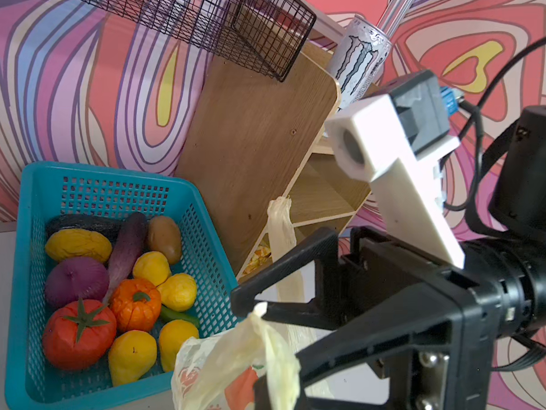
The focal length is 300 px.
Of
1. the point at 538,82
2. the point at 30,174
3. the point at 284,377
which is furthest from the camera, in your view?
the point at 538,82

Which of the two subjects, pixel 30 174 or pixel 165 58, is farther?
pixel 165 58

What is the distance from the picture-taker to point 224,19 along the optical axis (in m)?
0.506

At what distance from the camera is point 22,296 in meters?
0.320

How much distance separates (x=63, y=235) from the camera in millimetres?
453

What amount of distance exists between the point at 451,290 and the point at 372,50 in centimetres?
35.6

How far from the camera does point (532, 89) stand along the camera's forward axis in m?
0.563

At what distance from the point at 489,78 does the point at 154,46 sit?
635 millimetres

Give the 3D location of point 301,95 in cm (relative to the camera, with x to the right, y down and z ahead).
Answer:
(4.0, -13.9, 42.0)

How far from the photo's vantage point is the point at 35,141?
0.469 metres

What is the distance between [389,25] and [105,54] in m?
0.624

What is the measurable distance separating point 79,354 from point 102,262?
6.28 inches

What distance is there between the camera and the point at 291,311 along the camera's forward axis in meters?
0.192

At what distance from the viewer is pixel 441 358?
0.115m

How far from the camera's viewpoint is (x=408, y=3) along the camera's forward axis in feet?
2.333

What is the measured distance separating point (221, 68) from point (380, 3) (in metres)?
0.433

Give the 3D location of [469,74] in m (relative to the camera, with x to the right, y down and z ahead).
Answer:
(0.413, -0.255, 0.634)

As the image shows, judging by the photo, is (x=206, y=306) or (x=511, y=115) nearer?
(x=206, y=306)

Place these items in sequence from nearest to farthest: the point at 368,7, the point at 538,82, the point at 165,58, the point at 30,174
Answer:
the point at 30,174 → the point at 165,58 → the point at 538,82 → the point at 368,7

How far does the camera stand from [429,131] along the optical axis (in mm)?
137

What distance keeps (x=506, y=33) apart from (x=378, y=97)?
0.669 metres

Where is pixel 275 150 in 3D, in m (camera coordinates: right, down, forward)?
(0.005, -0.075, 0.459)

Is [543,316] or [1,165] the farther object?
[1,165]
